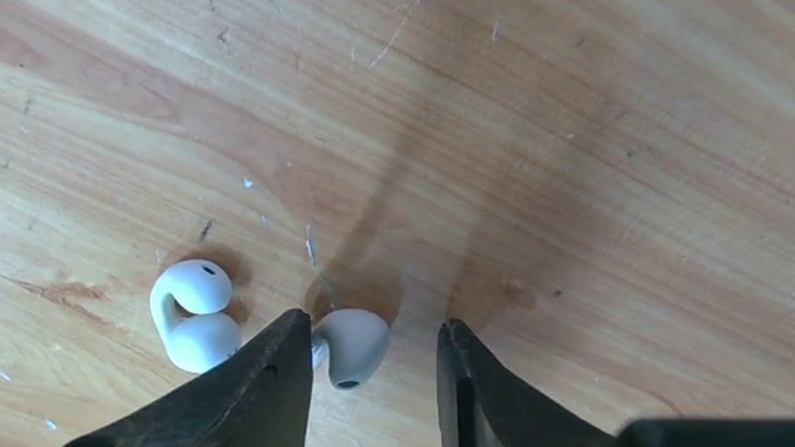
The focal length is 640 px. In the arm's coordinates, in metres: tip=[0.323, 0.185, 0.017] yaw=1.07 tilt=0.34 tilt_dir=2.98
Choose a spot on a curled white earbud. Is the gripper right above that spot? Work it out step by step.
Curled white earbud: at (349, 333)
Spot straight below the gripper: (372, 324)
Error right in the picture ~ -0.004 m
Error up in the picture ~ 0.000 m
Picture right, in the arm's axes = (cos(yaw), sin(yaw)) = (cos(1.07), sin(1.07)) = (0.480, 0.877)
Picture up, in the arm's axes = (-sin(yaw), cos(yaw)) = (-0.877, 0.480)
Move = error right * picture right + error up * picture up = -0.004 * (0.480, 0.877) + 0.000 * (-0.877, 0.480) = (-0.002, -0.004) m
Goal = tip + move = (0.323, 0.185) + (-0.002, -0.004) = (0.321, 0.181) m
Length of the move = sqrt((-0.002)**2 + (-0.004)**2) = 0.004 m
Lined up (within 0.02 m)? 0.004 < 0.02, so yes
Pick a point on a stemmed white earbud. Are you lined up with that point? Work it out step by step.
Stemmed white earbud: at (192, 288)
Spot straight below the gripper: (372, 324)
Error right in the picture ~ -0.038 m
Error up in the picture ~ 0.012 m
Picture right, in the arm's axes = (cos(yaw), sin(yaw)) = (cos(1.07), sin(1.07)) = (0.480, 0.877)
Picture up, in the arm's axes = (-sin(yaw), cos(yaw)) = (-0.877, 0.480)
Move = error right * picture right + error up * picture up = -0.038 * (0.480, 0.877) + 0.012 * (-0.877, 0.480) = (-0.029, -0.028) m
Goal = tip + move = (0.323, 0.185) + (-0.029, -0.028) = (0.294, 0.157) m
Length of the move = sqrt((-0.029)**2 + (-0.028)**2) = 0.040 m
Lined up (within 0.02 m)? 0.040 >= 0.02, so no
